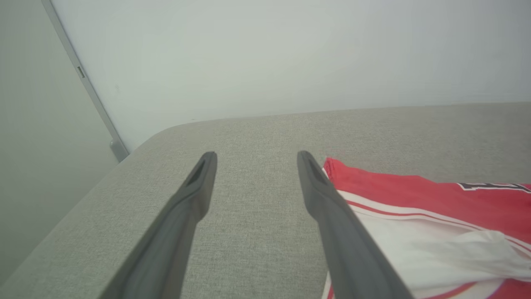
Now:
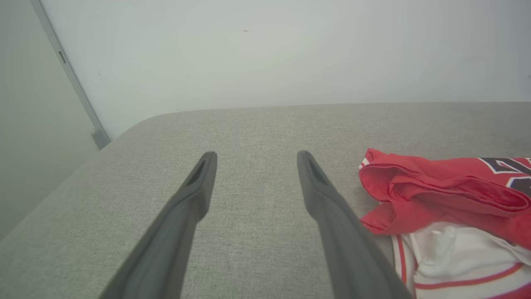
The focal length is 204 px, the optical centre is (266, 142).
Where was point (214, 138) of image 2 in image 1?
[231, 150]
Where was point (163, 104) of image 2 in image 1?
[178, 114]
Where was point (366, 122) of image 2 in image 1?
[389, 129]
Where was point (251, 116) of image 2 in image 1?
[267, 126]
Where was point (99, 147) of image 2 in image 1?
[119, 159]
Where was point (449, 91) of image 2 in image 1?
[473, 91]
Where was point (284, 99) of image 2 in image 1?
[299, 106]
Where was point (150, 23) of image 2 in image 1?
[164, 36]
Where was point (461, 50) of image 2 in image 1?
[484, 49]
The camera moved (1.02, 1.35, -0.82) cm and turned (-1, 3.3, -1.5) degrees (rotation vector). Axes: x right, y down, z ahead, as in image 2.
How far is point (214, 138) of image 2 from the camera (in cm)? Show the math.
Match in image 1: (231, 150)
Lens distortion: small
Without the rotation = (231, 150) rotated by (1, -3.3, 1.5) degrees = (219, 145)
Shift in y = 145 − 138 = 7 px, too small to triangulate
Depth ≈ 37.4 cm
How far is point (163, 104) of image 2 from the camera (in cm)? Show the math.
Match in image 1: (178, 114)
Lens distortion: small
Without the rotation = (178, 114) rotated by (1, -3.3, 1.5) degrees = (164, 107)
Shift in y = 107 − 104 = 3 px, too small to triangulate
Depth ≈ 73.4 cm
